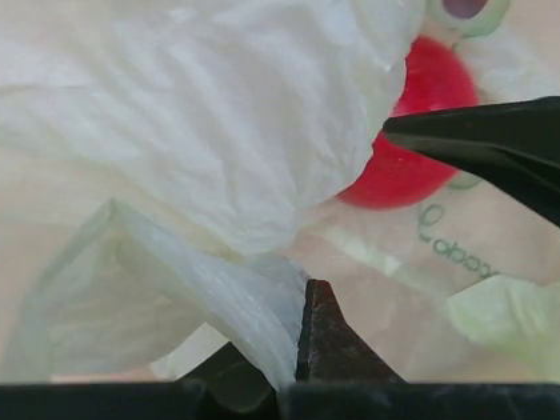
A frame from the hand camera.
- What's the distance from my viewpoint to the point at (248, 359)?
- roughly 8.8 cm
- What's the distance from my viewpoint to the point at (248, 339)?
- roughly 9.7 cm
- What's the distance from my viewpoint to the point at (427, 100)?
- roughly 20.8 cm
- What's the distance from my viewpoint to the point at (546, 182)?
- roughly 11.8 cm
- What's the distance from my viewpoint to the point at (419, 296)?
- roughly 28.4 cm
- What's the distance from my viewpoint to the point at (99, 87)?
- roughly 20.1 cm
